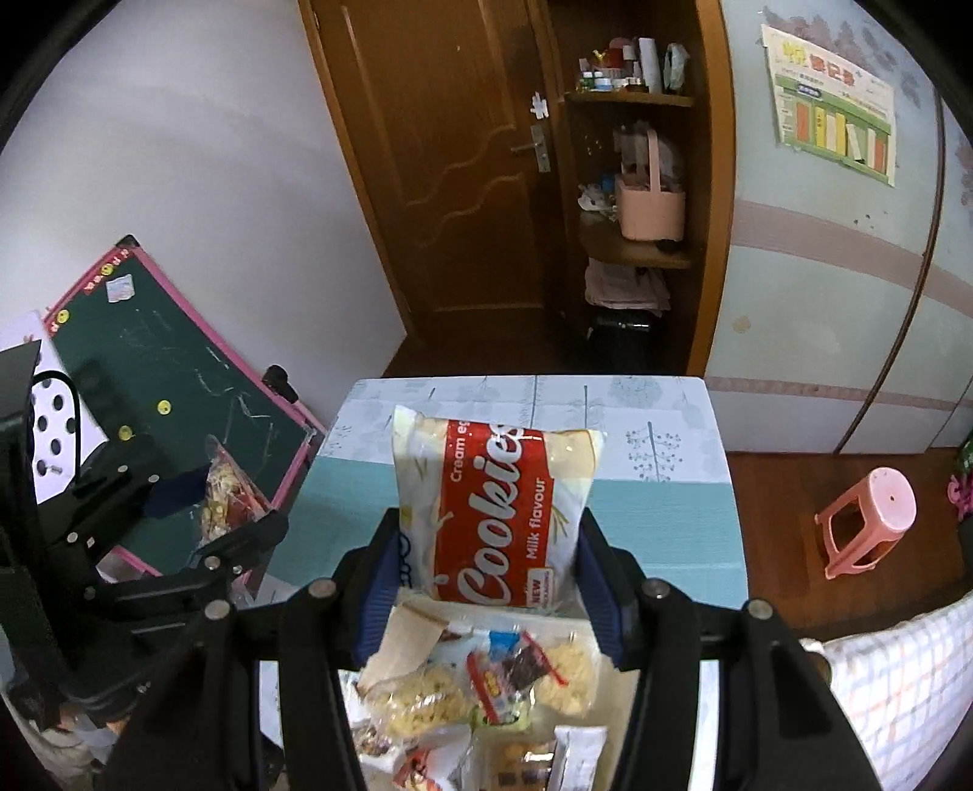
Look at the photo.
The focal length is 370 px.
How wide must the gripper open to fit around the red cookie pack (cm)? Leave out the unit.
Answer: 5.2
